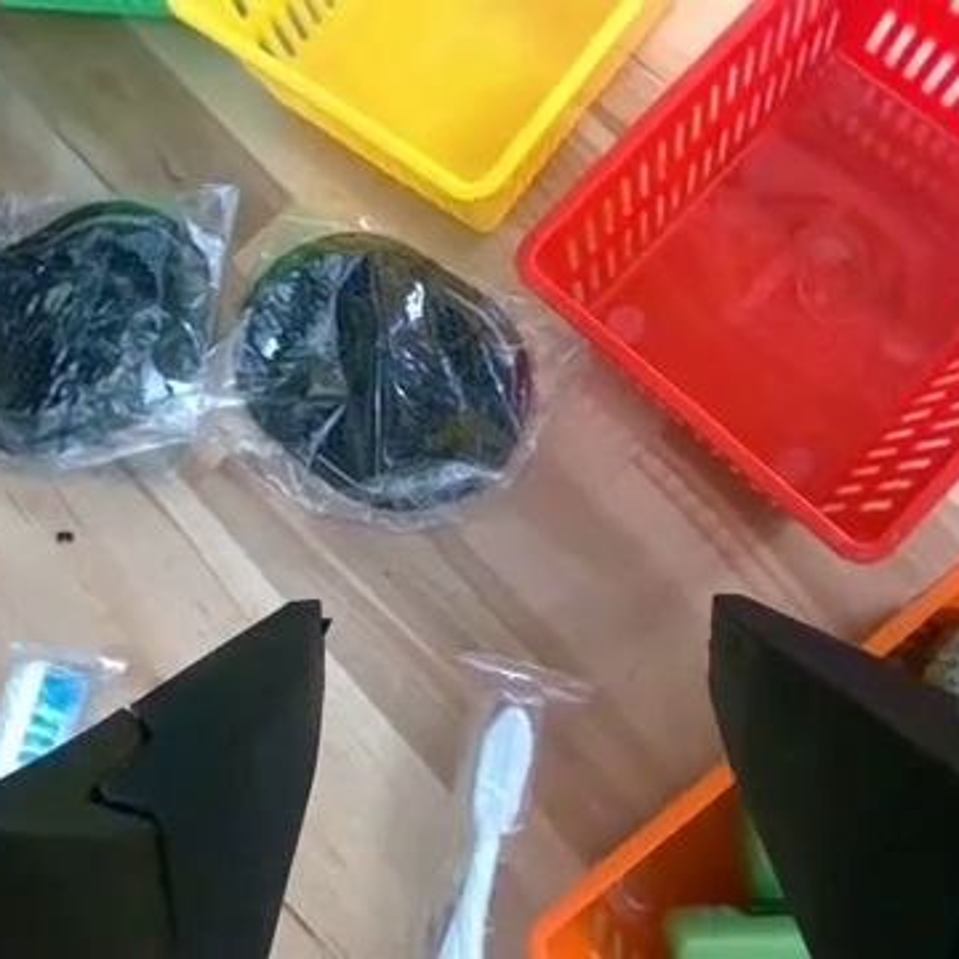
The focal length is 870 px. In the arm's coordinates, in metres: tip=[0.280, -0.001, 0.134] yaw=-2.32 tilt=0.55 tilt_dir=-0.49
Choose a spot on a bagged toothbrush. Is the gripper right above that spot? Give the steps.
Bagged toothbrush: pixel (523, 688)
Going straight down, the gripper lands at: (562, 630)
Error right in the picture ~ -0.012 m
Error up in the picture ~ -0.017 m
Picture right, in the arm's axes = (cos(yaw), sin(yaw)) = (cos(-2.32), sin(-2.32)) = (-0.681, -0.732)
Picture up, in the arm's axes = (-sin(yaw), cos(yaw)) = (0.732, -0.681)
Move = error right * picture right + error up * picture up = -0.012 * (-0.681, -0.732) + (-0.017) * (0.732, -0.681) = (-0.004, 0.020) m
Goal = tip + move = (0.280, -0.001) + (-0.004, 0.020) = (0.276, 0.019) m
Distance to move = sqrt((-0.004)**2 + 0.020**2) = 0.02040 m
Lined up (within 0.02 m)? 0.02040 >= 0.02, so no
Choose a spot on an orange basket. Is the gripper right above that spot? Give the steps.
Orange basket: pixel (672, 869)
Going straight down, the gripper lands at: (562, 630)
Error right in the picture ~ 0.028 m
Error up in the picture ~ -0.064 m
Picture right, in the arm's axes = (cos(yaw), sin(yaw)) = (cos(-2.32), sin(-2.32)) = (-0.681, -0.732)
Picture up, in the arm's axes = (-sin(yaw), cos(yaw)) = (0.732, -0.681)
Move = error right * picture right + error up * picture up = 0.028 * (-0.681, -0.732) + (-0.064) * (0.732, -0.681) = (-0.066, 0.023) m
Goal = tip + move = (0.280, -0.001) + (-0.066, 0.023) = (0.214, 0.022) m
Distance to move = sqrt((-0.066)**2 + 0.023**2) = 0.070 m
Lined up (within 0.02 m)? 0.070 >= 0.02, so no
